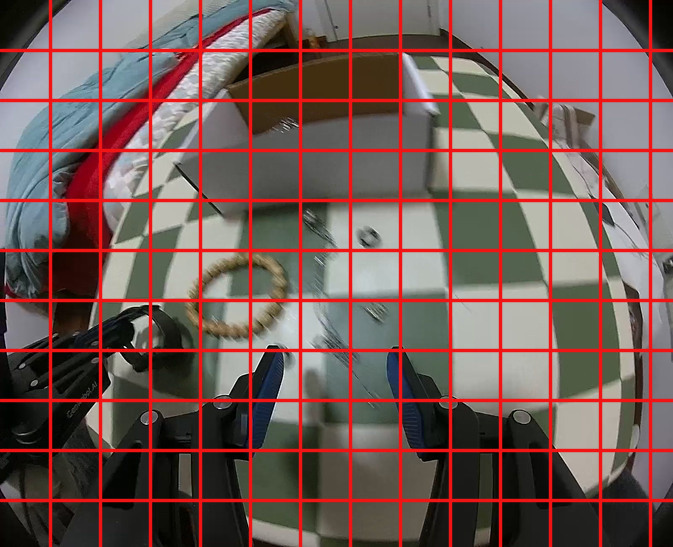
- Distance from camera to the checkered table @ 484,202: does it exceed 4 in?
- Yes.
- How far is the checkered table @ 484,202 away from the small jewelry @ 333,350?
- It's about 5.8 in.
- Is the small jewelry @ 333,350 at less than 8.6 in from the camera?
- Yes.
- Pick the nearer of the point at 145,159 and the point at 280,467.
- the point at 280,467
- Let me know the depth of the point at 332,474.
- Close to 4.7 in.
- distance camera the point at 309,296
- The depth is 6.3 in.
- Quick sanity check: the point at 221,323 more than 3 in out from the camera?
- Yes.
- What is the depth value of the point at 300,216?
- Estimated at 7.3 in.
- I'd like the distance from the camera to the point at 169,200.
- About 9.4 in from the camera.
